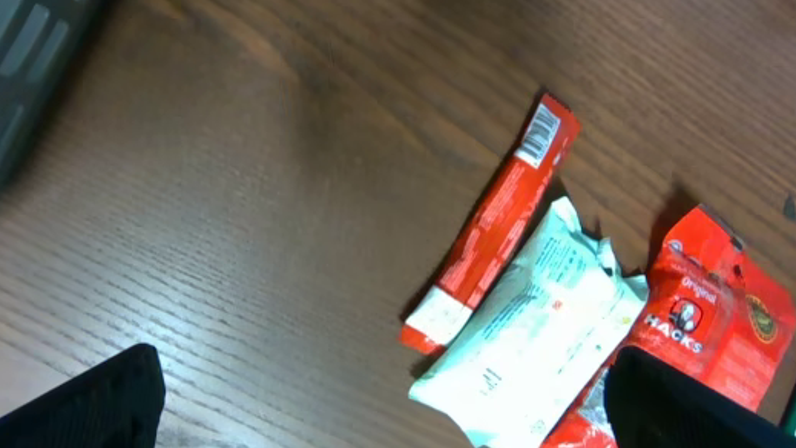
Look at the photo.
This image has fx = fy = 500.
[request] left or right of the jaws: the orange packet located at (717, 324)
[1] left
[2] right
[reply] 2
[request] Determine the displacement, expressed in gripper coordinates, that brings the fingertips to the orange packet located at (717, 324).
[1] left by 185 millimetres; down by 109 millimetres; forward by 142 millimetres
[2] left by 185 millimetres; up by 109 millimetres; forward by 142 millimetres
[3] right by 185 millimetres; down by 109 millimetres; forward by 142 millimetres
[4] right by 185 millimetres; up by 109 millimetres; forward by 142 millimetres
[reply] 3
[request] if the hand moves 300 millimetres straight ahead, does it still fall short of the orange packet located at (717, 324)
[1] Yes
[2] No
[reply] 2
